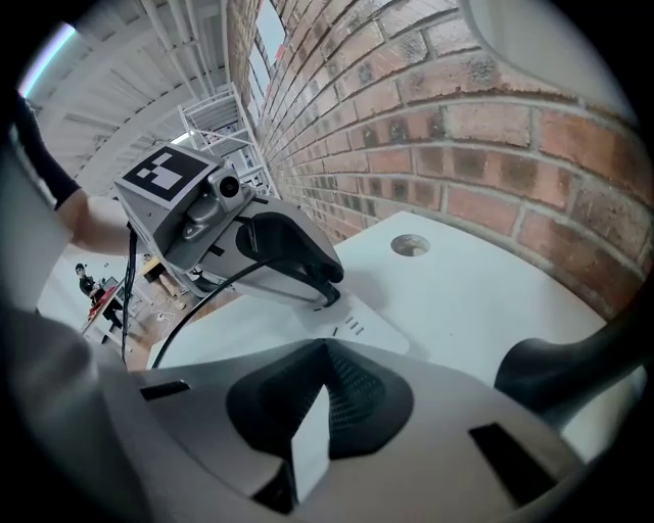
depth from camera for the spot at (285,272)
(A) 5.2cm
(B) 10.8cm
B

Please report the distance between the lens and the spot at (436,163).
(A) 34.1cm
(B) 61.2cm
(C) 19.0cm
C

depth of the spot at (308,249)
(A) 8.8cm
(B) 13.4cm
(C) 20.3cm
B

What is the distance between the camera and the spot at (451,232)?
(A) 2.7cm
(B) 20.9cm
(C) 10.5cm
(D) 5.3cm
B

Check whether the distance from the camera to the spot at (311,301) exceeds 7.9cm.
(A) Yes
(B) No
A

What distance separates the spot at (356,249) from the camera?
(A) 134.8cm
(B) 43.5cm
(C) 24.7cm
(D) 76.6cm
C

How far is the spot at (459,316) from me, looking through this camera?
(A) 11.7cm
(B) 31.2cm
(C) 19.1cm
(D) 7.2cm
A

